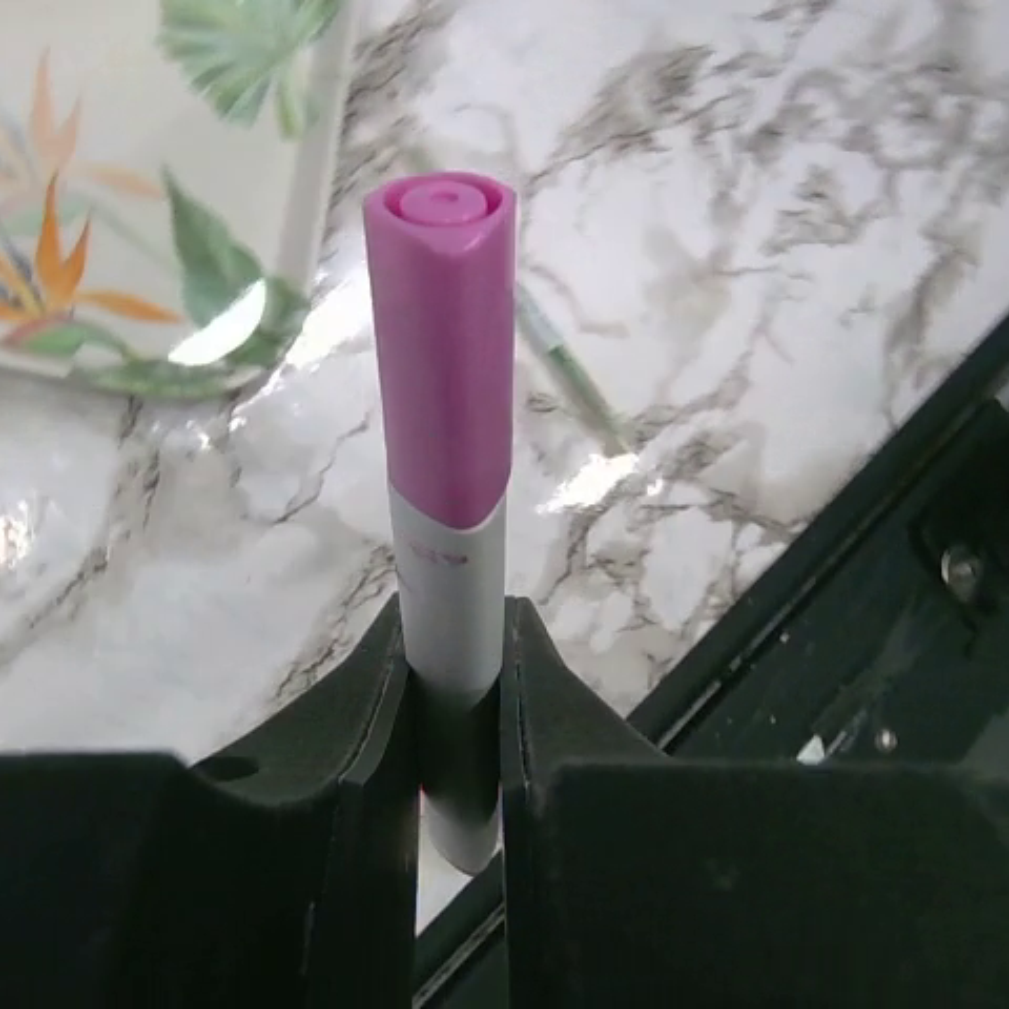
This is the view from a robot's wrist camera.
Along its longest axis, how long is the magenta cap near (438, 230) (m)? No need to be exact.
Roughly 0.03 metres.
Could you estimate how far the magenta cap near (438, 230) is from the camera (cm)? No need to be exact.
I'd say 6 centimetres.
